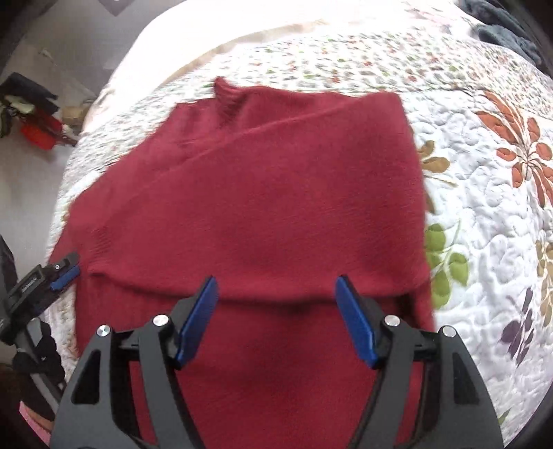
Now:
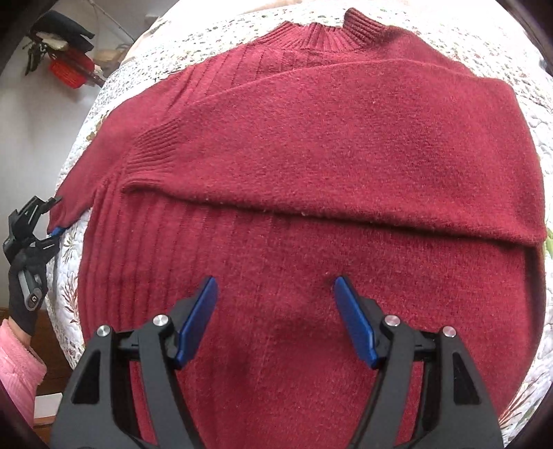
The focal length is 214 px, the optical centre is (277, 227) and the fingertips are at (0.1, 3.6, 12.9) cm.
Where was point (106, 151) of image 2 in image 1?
[73, 240]
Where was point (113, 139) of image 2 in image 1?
[76, 231]
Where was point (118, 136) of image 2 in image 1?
[79, 228]
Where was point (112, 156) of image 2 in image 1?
[78, 246]
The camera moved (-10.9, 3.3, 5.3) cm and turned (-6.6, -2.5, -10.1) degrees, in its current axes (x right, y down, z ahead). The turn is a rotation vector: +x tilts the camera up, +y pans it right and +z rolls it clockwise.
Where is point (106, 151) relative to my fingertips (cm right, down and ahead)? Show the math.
Match in image 1: (73, 240)
Lens distortion: too large to triangulate
Depth by eye ≈ 19.6 cm
Right of the camera ≈ -22.2 cm
Down from the camera ≈ -9.9 cm
From the fingertips = (right, down, depth) − fingertips = (-22.2, -9.9, 19.6) − (0.1, 3.6, 12.9) = (-22.3, -13.5, 6.7) cm
Would closing now pinch that exact spot? no
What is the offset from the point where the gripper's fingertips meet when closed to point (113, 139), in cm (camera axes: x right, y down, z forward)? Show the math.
Match in image 1: (76, 231)
Lens distortion: too large to triangulate
Depth by eye ≈ 19.7 cm
Right of the camera ≈ -21.2 cm
Down from the camera ≈ -11.4 cm
From the fingertips = (right, down, depth) − fingertips = (-21.2, -11.4, 19.7) − (0.1, 3.6, 12.9) = (-21.3, -15.0, 6.8) cm
Would closing now pinch that exact spot? no
